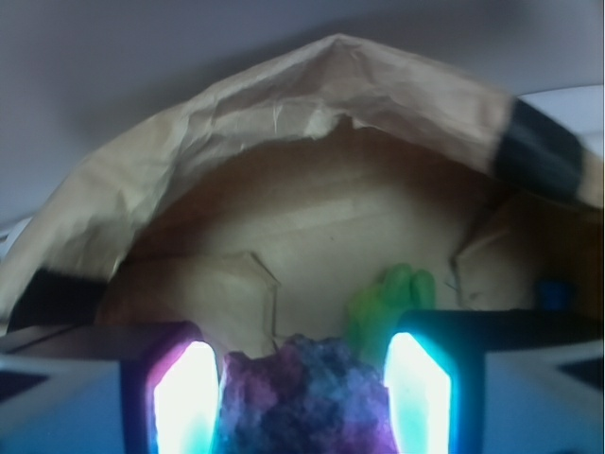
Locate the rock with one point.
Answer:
(301, 397)

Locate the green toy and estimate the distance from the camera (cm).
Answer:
(387, 305), 16.3 cm

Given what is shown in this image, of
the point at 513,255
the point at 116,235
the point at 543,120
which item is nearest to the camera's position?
the point at 543,120

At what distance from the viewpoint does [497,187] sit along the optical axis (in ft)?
0.526

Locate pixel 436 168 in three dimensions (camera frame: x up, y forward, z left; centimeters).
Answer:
(3.3, 16.4, -8.0)

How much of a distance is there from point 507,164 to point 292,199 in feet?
0.365

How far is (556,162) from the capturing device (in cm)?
6.3

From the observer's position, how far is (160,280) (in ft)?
0.594

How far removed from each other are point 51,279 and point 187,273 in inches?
3.78

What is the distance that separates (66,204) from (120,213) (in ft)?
0.048

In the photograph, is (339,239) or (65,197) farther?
(339,239)

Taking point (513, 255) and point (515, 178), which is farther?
point (513, 255)

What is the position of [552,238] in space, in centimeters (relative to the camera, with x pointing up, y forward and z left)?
(-0.4, 15.1, -13.7)

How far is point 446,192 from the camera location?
165 millimetres

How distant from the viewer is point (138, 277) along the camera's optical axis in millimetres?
182

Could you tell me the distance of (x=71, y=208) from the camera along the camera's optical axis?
8.4 cm

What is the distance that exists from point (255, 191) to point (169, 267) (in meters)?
0.068

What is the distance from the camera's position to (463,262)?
16.5cm

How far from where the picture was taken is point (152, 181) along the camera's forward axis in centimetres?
9.1
